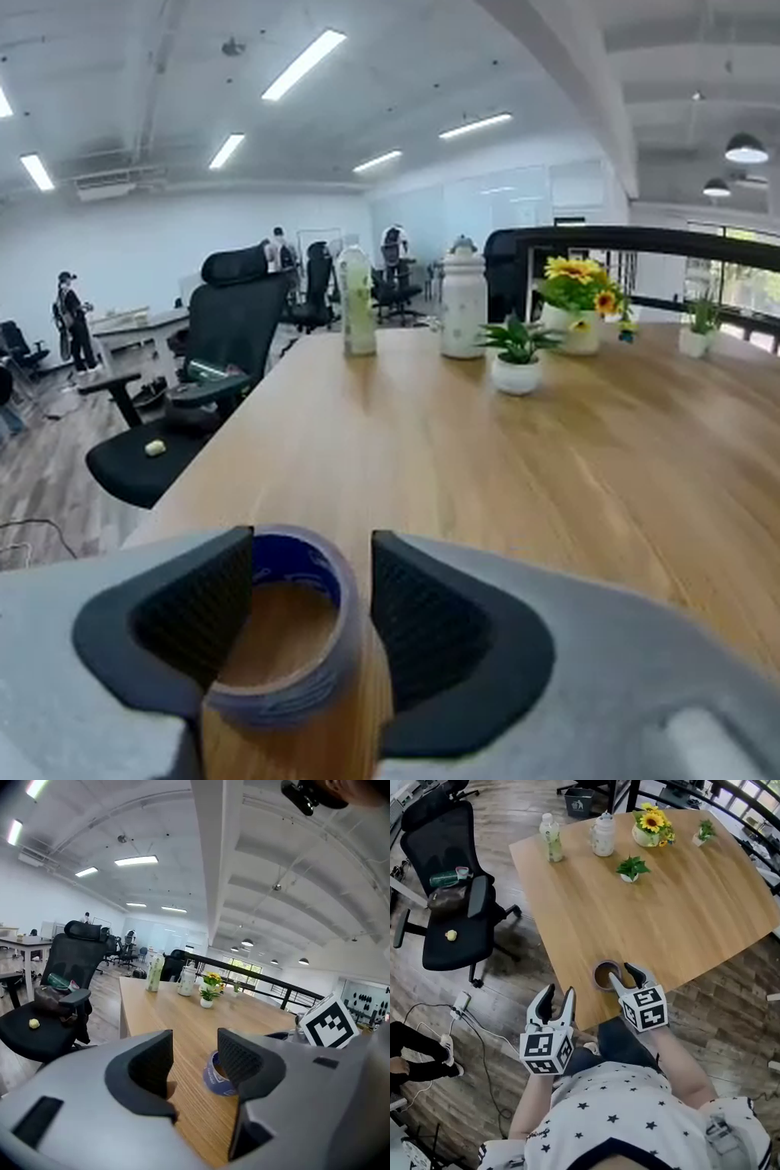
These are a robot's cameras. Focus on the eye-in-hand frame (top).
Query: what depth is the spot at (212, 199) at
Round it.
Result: 411 centimetres
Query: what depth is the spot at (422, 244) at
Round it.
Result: 537 centimetres
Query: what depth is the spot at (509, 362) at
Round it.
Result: 39 centimetres
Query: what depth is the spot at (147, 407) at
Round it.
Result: 201 centimetres
